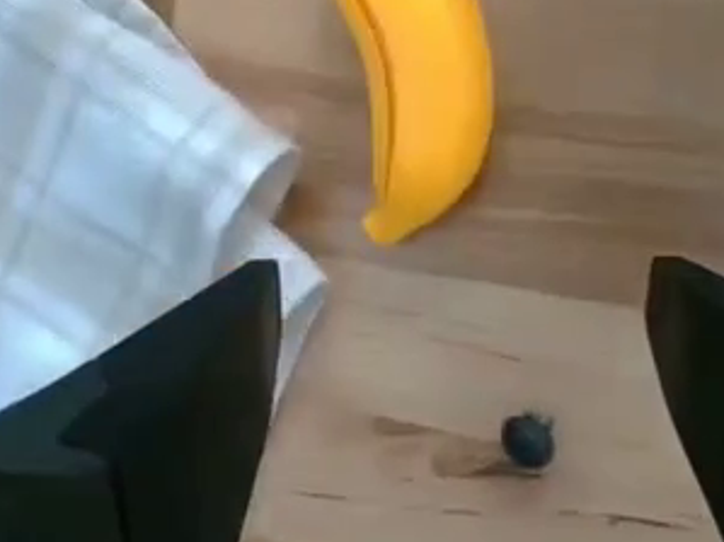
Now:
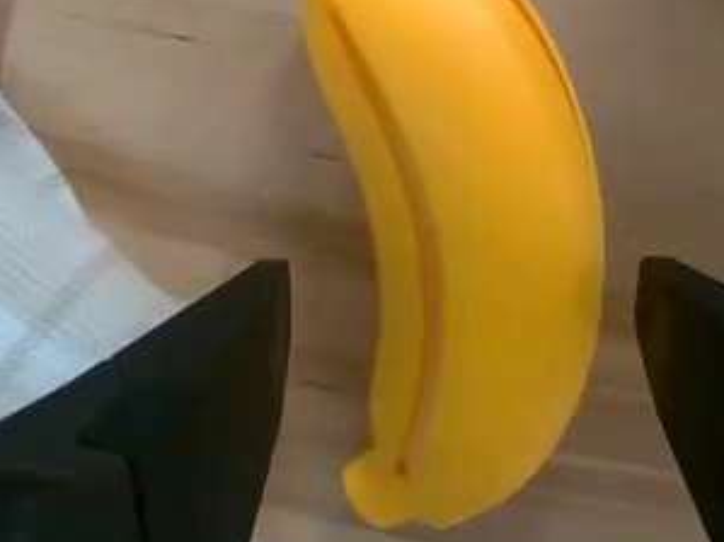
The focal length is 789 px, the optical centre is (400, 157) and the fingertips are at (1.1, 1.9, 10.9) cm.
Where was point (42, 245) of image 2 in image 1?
[196, 89]
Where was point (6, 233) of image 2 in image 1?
[180, 83]
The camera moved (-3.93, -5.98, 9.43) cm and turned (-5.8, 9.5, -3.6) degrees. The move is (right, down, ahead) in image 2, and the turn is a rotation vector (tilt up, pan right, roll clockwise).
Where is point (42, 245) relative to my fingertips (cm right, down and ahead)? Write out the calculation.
Same point in image 1: (196, 89)
Lens distortion: small
Corrected for the turn = (196, 89) rotated by (5.8, -9.5, 3.6) degrees = (52, -17)
Disparity in y = -17 − 245 = -262 px
Pixels from centre = -17 − 157 = -174 px
Depth = (focal length × move down − pixels from centre × move ahead) ÷ disparity = (789 × (-5.98) − (-174) × 9.43) ÷ (-262) = (-4718.22 − (-1640.82)) ÷ (-262) = -3077.4 ÷ (-262) = 11.7 cm
Right of the camera = (x − centre x) × depth ÷ focal length = (42 − 400) × 11.7 ÷ 789 = -5.3 cm
Down from the camera = (y − centre y) × depth ÷ focal length = (245 − 157) × 11.7 ÷ 789 = 1.3 cm
Offset = (right, down, depth) − fingertips = (-5.3, 1.3, 11.7) − (1.1, 1.9, 10.9) = (-6.4, -0.6, 0.8) cm
Between the fingers? no
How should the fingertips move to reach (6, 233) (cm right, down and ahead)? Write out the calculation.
Same point in image 1: (180, 83)
Lens distortion: small
Corrected for the turn = (180, 83) rotated by (5.8, -9.5, 3.6) degrees = (34, -25)
Disparity in y = -25 − 233 = -258 px
Pixels from centre = -25 − 157 = -182 px
Depth = (focal length × move down − pixels from centre × move ahead) ÷ disparity = (789 × (-5.98) − (-182) × 9.43) ÷ (-258) = (-4718.22 − (-1716.26)) ÷ (-258) = -3001.96 ÷ (-258) = 11.6 cm
Right of the camera = (x − centre x) × depth ÷ focal length = (6 − 400) × 11.6 ÷ 789 = -5.8 cm
Down from the camera = (y − centre y) × depth ÷ focal length = (233 − 157) × 11.6 ÷ 789 = 1.1 cm
Offset = (right, down, depth) − fingertips = (-5.8, 1.1, 11.6) − (1.1, 1.9, 10.9) = (-6.9, -0.8, 0.7) cm
Between the fingers? no
